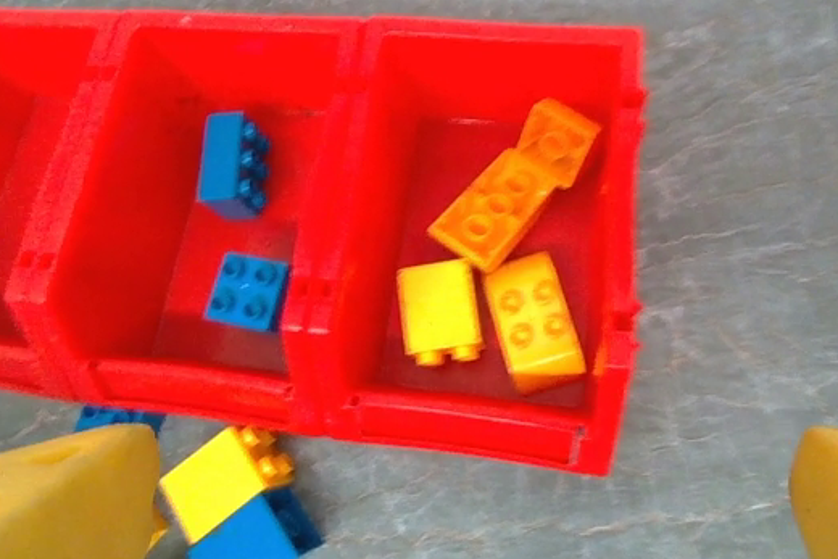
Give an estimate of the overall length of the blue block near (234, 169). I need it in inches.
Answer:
2.1 inches
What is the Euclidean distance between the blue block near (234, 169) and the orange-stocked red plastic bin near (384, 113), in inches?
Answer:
3.4 inches
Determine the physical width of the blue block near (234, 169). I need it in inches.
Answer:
1.3 inches
